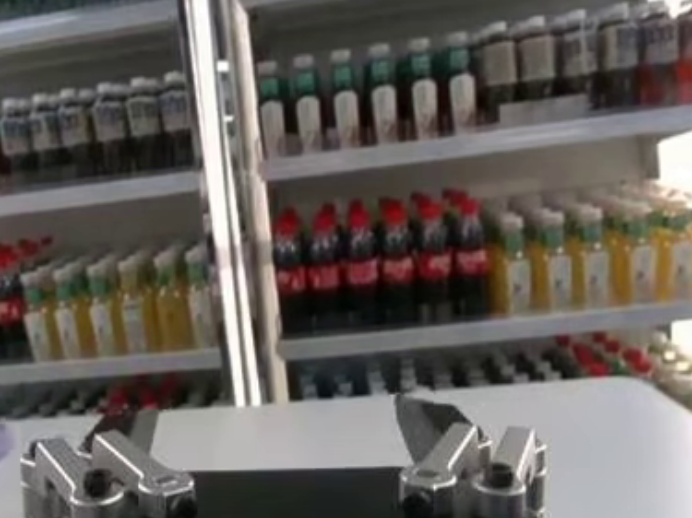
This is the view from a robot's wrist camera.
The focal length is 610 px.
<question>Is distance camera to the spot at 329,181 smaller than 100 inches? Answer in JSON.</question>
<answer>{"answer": true}</answer>
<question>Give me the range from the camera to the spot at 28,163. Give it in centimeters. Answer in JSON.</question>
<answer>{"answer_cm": 122.9}</answer>
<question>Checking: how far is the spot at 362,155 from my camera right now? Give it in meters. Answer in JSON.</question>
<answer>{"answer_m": 1.183}</answer>
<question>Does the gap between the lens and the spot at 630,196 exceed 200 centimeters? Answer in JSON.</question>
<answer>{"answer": false}</answer>
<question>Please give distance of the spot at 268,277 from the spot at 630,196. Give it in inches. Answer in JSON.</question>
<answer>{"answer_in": 29.9}</answer>
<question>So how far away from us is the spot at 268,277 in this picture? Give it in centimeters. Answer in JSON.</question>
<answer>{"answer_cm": 121.7}</answer>
